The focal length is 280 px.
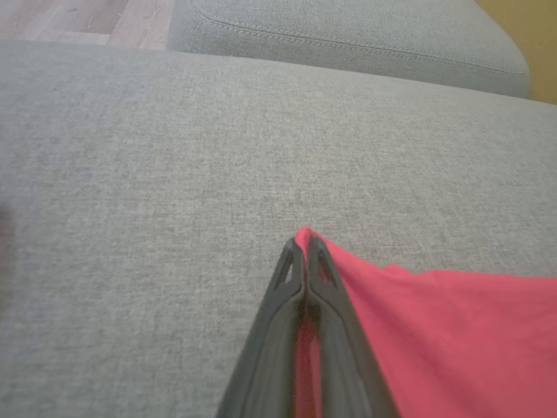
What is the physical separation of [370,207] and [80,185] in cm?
12.4

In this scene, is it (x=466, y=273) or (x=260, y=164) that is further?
(x=260, y=164)

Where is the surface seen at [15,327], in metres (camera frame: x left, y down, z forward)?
(0.080, 0.036, 0.087)

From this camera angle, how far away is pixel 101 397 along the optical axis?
79 millimetres

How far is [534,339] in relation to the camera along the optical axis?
9.5 cm

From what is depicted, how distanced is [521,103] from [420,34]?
201 millimetres

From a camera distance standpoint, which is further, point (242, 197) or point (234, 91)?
point (234, 91)

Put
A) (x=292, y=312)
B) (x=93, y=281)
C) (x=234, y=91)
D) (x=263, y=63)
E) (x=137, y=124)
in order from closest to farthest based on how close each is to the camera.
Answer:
(x=292, y=312) < (x=93, y=281) < (x=137, y=124) < (x=234, y=91) < (x=263, y=63)

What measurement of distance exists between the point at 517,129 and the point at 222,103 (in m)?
0.211

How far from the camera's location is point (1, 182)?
0.119 m

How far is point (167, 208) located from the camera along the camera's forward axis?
118mm

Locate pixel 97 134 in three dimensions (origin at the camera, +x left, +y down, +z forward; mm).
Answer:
(85, -35, 141)

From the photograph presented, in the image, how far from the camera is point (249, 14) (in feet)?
1.098

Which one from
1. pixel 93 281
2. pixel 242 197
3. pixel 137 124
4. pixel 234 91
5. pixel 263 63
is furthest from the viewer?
pixel 263 63

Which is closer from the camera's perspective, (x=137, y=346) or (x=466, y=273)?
(x=137, y=346)

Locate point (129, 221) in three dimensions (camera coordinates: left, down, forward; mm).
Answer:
(57, 5, 113)

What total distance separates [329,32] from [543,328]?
1.188 feet

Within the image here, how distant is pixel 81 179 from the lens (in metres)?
0.123

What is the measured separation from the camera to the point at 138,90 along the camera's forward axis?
167 millimetres

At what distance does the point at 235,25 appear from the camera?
0.332 m

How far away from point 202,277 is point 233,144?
0.233ft

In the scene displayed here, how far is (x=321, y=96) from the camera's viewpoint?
186 mm

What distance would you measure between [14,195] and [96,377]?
8.1 centimetres
